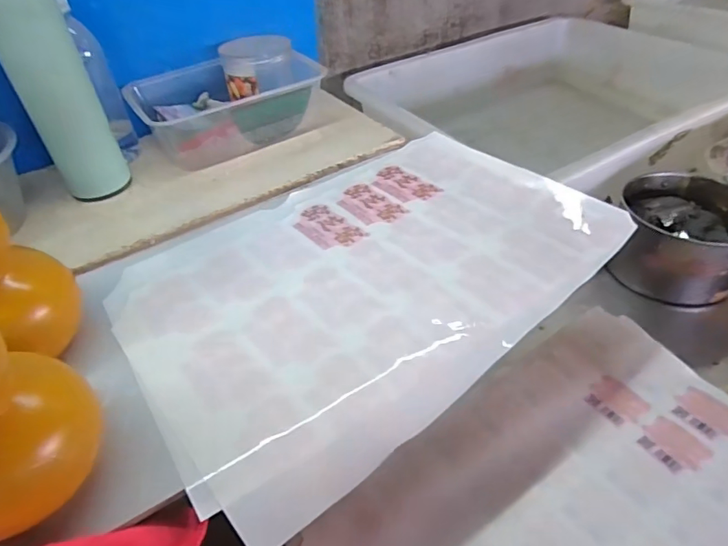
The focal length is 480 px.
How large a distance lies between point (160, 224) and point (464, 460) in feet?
1.136

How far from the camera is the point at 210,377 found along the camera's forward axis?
13.15 inches

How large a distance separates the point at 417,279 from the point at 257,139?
268mm

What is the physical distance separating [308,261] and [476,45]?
0.563 metres

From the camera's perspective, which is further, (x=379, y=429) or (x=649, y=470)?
(x=649, y=470)

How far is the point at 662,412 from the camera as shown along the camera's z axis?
17.06 inches

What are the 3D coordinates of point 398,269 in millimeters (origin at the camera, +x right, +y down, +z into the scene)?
(28, -3, 407)

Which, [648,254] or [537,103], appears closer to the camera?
[648,254]

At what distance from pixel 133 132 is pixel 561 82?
686mm

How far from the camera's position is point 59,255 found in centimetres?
41.0

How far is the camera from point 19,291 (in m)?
0.311

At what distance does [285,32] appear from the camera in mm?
625

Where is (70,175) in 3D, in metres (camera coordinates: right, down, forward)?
(-0.287, -0.095, 0.461)

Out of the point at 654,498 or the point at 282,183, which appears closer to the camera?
the point at 654,498

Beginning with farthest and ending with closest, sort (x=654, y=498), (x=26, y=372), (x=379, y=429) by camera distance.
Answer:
(x=654, y=498) > (x=379, y=429) > (x=26, y=372)

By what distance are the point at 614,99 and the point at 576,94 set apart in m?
0.058

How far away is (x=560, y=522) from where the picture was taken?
370 millimetres

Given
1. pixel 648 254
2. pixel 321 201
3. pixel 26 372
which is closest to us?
pixel 26 372

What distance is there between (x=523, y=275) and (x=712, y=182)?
314mm

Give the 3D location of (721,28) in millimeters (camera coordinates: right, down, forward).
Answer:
(631, -432, 877)

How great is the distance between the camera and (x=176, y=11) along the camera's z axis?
1.795ft

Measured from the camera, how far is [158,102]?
22.18 inches

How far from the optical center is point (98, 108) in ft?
1.503
